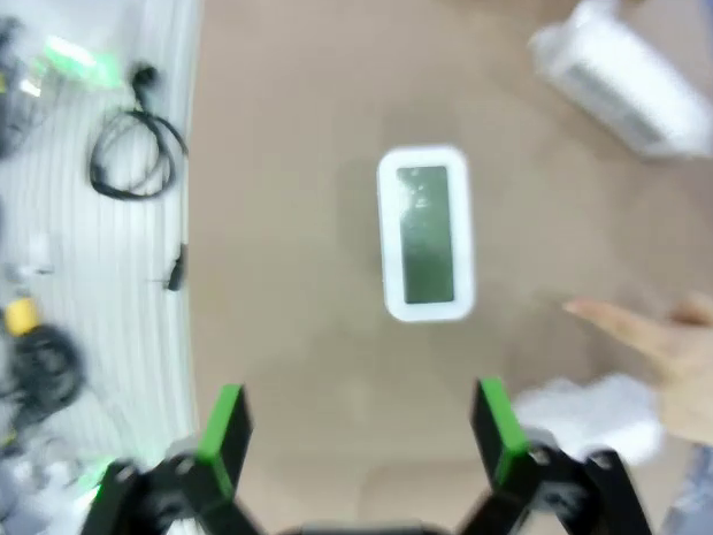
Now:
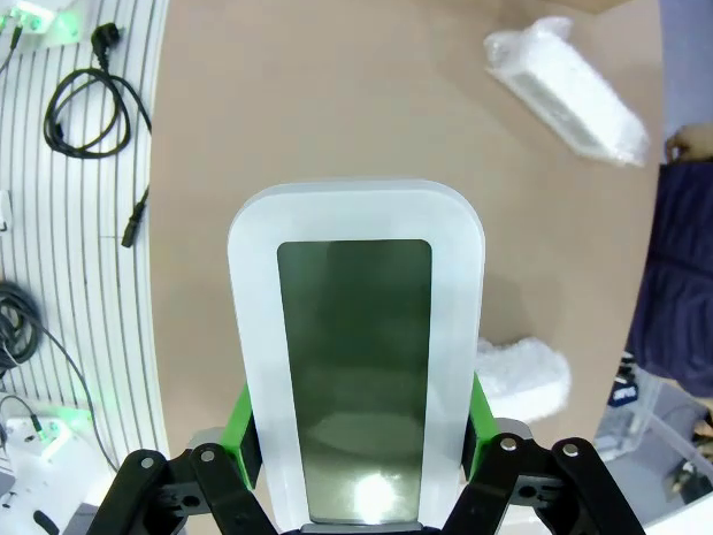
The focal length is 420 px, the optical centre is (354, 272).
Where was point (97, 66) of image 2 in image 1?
[140, 108]
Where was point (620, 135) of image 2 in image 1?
[686, 122]
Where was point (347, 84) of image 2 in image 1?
[388, 99]
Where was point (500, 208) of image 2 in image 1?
[569, 224]
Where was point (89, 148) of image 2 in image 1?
[134, 191]
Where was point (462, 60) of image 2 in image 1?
[508, 64]
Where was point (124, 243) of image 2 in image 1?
[170, 287]
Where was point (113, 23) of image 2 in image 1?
[154, 66]
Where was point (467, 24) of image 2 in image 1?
[508, 28]
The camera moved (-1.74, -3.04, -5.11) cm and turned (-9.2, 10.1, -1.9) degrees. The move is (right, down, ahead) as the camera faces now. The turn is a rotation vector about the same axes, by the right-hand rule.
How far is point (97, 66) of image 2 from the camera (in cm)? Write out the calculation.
Match in image 1: (140, 108)
Lens distortion: too large to triangulate
Depth ≈ 46.0 cm
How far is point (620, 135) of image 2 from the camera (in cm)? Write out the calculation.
Match in image 1: (686, 122)
Lens distortion: too large to triangulate
Depth ≈ 33.5 cm
